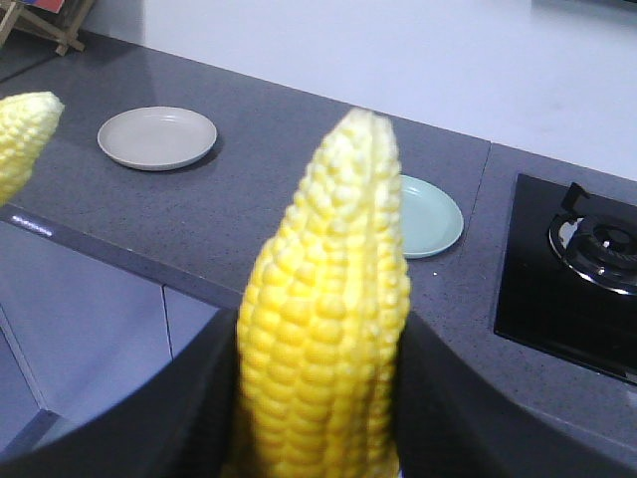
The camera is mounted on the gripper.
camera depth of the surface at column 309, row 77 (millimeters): 1107
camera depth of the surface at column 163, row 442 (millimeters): 66
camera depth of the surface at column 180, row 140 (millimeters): 899
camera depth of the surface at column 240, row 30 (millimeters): 1107
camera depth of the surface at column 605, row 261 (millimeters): 729
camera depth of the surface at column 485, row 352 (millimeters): 614
